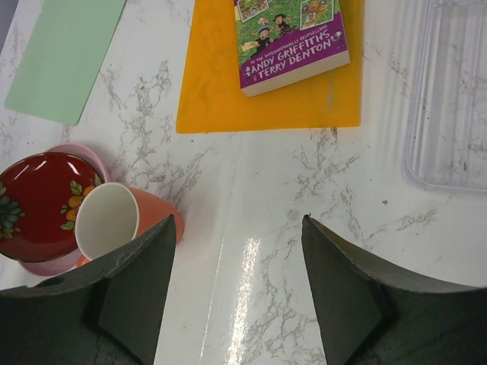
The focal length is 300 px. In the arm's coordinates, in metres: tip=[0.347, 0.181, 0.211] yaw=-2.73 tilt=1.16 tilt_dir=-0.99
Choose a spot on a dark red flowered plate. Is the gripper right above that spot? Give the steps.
Dark red flowered plate: at (44, 188)
Spot straight below the gripper: (302, 245)
Gap right in the picture ≈ -0.365 m
Gap up in the picture ≈ 0.088 m
Picture right, in the arm's axes = (cos(yaw), sin(yaw)) = (cos(-2.73), sin(-2.73)) = (-0.916, -0.400)
Picture up, in the arm's axes = (-sin(yaw), cos(yaw)) = (0.400, -0.916)
Move = gap right × picture right + gap up × picture up = -0.365 × (-0.916, -0.400) + 0.088 × (0.400, -0.916) = (0.370, 0.065) m
Target = tip + move = (0.347, 0.181) + (0.370, 0.065) = (0.717, 0.246) m
Distance to move = √(0.370² + 0.065²) = 0.376 m
Lined up (within 0.02 m)? 0.376 ≥ 0.02, so no
